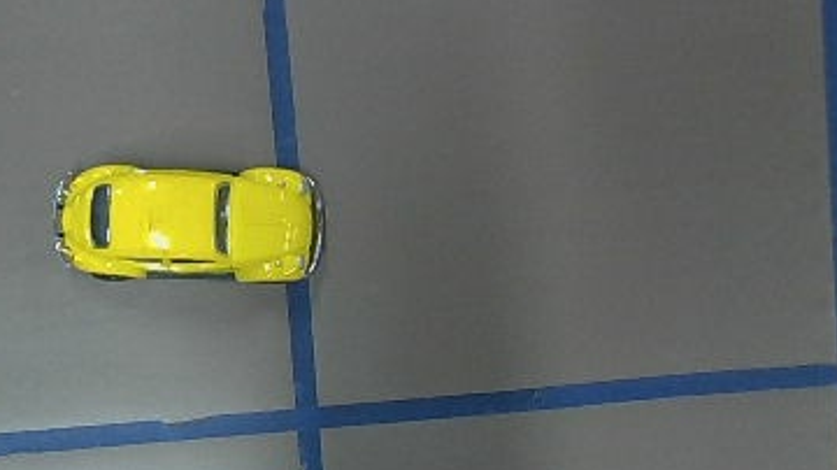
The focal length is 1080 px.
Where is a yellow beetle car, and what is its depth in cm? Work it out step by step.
Pixel: (131, 222)
Endpoints: (56, 221), (321, 225)
Apparent size = √((321 − 56)² + (225 − 221)²) = 265 px
Physical size ≈ 11.3 cm
Distance from the camera = focal length × physical size ÷ apparent size = 1080 × 11.3 ÷ 265 = 46.1 cm
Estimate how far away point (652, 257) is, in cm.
47.5
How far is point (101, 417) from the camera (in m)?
0.48
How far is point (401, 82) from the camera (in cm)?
47.0
